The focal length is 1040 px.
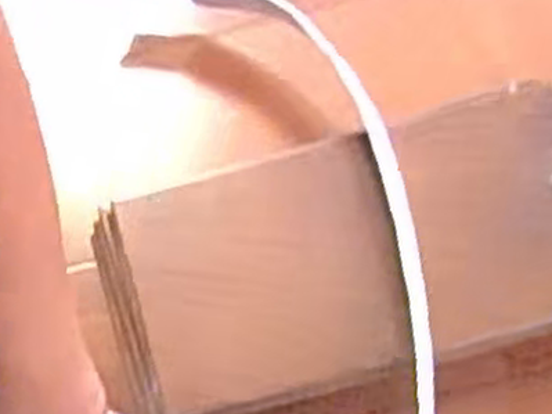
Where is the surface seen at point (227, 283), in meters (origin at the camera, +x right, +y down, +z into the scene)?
(-0.026, 0.040, 0.549)

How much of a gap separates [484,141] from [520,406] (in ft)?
0.486

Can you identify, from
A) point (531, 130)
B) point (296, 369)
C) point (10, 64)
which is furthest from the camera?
point (531, 130)

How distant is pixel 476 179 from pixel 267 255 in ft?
0.391

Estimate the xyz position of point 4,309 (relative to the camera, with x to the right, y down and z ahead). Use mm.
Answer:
(-115, 43, 432)

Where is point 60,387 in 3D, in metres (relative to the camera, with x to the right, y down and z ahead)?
(-0.099, 0.083, 0.468)

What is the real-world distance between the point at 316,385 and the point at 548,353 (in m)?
0.151

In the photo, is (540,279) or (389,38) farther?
(389,38)

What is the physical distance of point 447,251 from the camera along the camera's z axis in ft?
1.814

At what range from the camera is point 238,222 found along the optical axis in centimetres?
56.3

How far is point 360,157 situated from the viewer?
574 mm

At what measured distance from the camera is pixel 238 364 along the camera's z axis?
20.71 inches

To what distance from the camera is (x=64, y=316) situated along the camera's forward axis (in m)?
0.470

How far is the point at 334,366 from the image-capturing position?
0.527m

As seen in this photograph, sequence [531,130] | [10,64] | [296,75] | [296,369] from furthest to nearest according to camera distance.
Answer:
1. [296,75]
2. [531,130]
3. [296,369]
4. [10,64]

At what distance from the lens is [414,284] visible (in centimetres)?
54.0

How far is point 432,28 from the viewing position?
0.679 metres

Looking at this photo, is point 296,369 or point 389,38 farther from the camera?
point 389,38

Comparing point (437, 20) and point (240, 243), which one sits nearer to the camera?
point (240, 243)

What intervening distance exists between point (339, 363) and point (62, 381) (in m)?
0.143

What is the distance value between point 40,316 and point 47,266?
0.023m

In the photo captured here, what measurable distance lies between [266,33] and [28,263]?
27.4 centimetres

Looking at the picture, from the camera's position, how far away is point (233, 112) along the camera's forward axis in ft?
2.179
